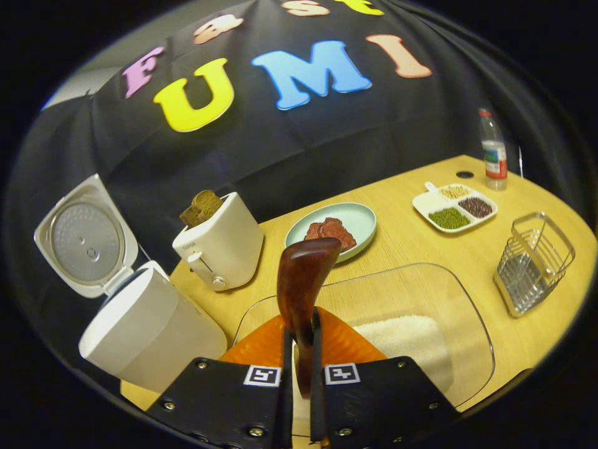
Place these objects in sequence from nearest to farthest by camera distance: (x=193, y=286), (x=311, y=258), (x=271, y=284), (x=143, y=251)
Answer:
(x=311, y=258) → (x=271, y=284) → (x=193, y=286) → (x=143, y=251)

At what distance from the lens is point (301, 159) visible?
2.049 feet

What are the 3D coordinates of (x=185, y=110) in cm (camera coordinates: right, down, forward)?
(-40.6, -46.5, 51.5)

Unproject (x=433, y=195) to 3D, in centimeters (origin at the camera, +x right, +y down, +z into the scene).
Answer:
(31.5, -7.9, 38.5)

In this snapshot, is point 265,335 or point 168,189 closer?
point 265,335

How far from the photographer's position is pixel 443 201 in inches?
13.83

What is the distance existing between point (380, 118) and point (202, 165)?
2.109ft

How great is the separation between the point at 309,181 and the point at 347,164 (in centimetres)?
14.5

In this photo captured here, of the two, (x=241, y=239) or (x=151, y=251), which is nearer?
(x=241, y=239)

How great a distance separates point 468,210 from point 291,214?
19.19 inches

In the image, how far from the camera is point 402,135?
55.2cm

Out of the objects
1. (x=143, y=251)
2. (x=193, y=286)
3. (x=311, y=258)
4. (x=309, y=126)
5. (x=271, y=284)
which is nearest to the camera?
(x=311, y=258)

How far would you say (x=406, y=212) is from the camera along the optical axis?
0.39 meters

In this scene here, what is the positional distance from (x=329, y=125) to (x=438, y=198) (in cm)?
41.3

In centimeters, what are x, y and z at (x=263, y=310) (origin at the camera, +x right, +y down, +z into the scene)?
(-6.1, 16.4, 30.5)

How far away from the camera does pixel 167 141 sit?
0.57m

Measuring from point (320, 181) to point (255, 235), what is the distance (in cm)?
32.5

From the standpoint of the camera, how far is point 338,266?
0.34 metres

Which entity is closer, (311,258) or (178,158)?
(311,258)

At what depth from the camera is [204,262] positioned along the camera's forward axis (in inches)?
13.51

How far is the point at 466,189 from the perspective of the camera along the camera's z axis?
1.111ft

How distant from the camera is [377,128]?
1.812 feet

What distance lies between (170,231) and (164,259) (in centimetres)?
21.5
